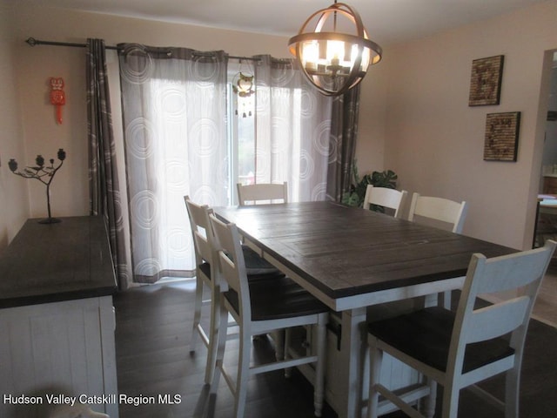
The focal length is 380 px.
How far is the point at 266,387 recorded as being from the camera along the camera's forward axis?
201cm

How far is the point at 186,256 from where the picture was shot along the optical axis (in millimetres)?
3473

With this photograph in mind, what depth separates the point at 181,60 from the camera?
322 centimetres

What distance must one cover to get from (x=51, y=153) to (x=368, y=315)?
276 cm

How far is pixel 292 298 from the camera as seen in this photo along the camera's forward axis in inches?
70.1

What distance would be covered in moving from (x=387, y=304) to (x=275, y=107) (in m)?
2.33

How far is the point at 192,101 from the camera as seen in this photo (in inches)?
129

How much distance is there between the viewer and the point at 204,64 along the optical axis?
129 inches

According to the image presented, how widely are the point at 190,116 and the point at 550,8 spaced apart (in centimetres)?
278

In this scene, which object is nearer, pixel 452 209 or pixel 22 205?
pixel 452 209

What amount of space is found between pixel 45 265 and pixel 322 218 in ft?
4.90

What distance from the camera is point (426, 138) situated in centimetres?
374

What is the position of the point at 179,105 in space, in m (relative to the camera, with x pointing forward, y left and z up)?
(3.26, 0.84, 0.88)

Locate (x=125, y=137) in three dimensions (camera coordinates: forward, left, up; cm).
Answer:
(314, 125, 59)

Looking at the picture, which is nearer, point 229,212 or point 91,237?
point 91,237

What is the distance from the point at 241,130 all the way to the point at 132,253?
4.89ft

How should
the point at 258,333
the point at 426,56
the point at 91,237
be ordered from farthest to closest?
the point at 426,56 > the point at 91,237 > the point at 258,333

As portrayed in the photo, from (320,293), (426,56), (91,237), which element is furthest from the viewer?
(426,56)

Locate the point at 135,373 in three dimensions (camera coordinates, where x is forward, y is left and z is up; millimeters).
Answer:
(2127, 797, -913)

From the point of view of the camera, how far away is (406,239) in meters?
1.88

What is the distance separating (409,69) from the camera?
12.7 ft

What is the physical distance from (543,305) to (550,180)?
2940mm
